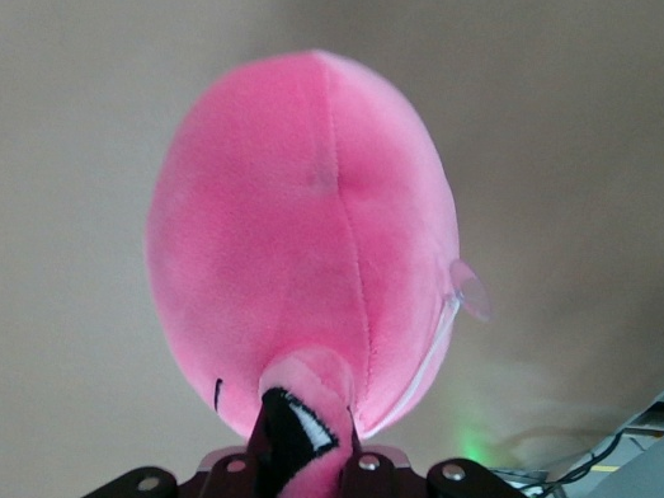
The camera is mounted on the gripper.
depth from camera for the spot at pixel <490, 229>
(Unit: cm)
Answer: About 56.9 cm.
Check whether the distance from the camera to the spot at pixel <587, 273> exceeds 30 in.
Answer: No.
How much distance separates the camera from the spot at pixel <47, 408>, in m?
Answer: About 0.732 m.
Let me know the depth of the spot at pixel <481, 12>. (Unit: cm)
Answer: About 41.1 cm.
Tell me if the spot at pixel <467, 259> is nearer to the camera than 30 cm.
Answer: No.
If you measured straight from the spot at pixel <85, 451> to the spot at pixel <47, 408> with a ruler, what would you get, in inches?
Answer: About 5.2 in.
